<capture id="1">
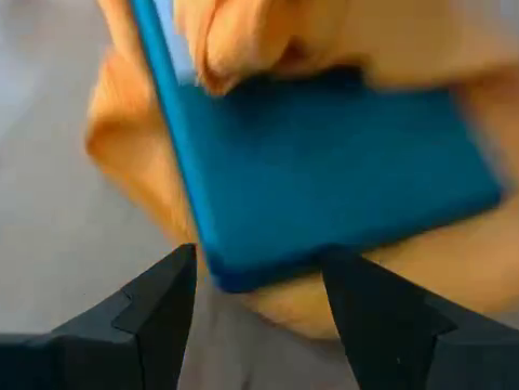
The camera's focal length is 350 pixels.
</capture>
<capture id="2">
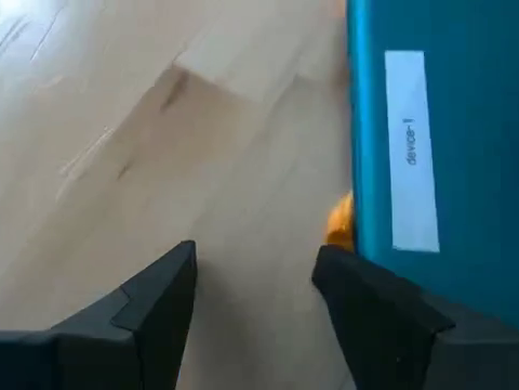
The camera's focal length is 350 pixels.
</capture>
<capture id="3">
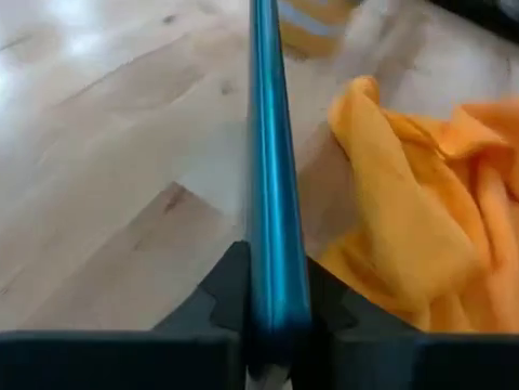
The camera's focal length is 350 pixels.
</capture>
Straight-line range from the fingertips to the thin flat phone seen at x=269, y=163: 3.8 centimeters.
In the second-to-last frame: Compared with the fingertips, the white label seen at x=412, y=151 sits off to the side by 4.1 centimeters right.
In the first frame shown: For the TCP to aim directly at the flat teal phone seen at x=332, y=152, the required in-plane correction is 2.7 centimeters right and 2.9 centimeters up.
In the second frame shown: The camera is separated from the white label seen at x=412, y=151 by 9.6 centimeters.
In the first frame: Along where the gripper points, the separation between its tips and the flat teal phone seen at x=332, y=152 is 2.3 centimeters.
